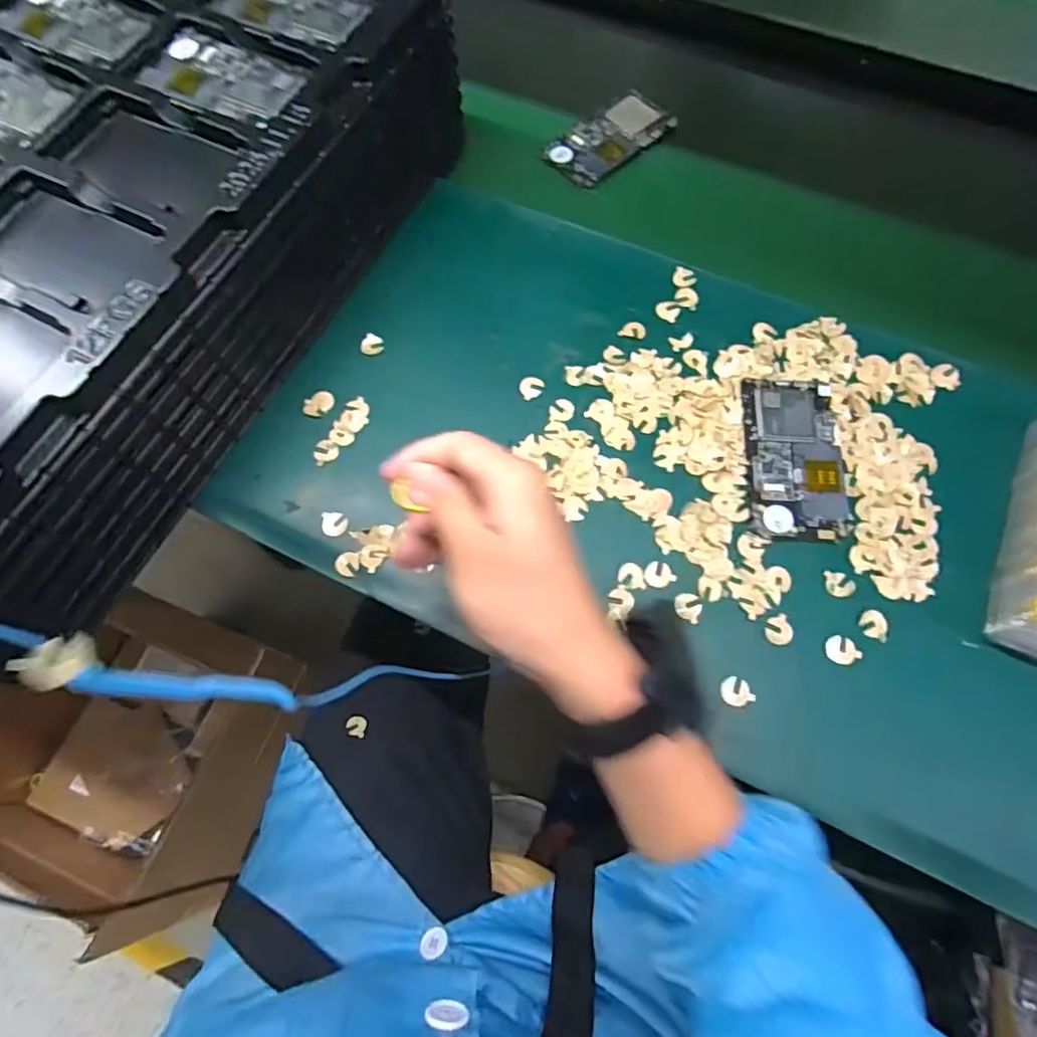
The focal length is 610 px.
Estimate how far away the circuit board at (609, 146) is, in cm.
57.6
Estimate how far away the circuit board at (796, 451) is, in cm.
44.0
